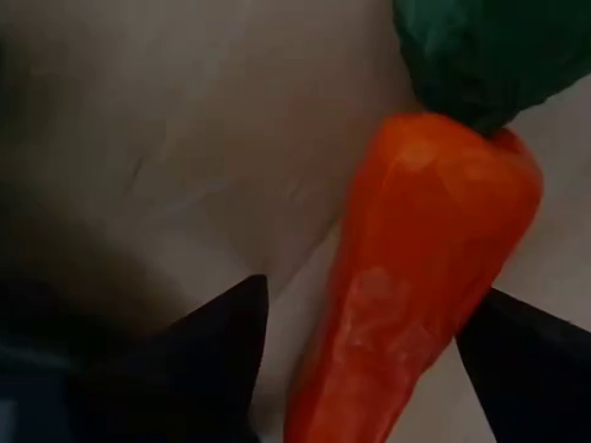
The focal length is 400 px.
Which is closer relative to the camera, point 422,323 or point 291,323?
point 422,323

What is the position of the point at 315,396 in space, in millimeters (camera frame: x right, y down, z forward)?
(5, 45, 100)

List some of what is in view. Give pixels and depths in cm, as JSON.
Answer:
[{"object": "carrot", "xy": [424, 257], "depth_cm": 7.1}]

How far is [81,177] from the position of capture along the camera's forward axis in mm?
104

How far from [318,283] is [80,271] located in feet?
0.219

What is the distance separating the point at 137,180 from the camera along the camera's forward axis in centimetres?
10.5

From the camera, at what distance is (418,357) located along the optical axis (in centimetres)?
8.5

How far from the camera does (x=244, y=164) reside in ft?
0.340

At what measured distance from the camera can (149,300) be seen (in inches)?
4.70

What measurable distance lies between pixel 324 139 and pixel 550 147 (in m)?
0.063

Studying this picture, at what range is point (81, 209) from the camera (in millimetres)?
108

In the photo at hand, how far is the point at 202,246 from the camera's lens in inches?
4.45

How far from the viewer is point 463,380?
139 millimetres

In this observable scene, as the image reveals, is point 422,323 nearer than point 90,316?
Yes

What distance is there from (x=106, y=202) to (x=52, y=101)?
0.086 ft

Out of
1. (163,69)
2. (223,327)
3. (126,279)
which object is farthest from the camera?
(126,279)

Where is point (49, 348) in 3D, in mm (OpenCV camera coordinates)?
(-60, 31, 102)

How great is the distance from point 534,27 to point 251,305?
0.249ft
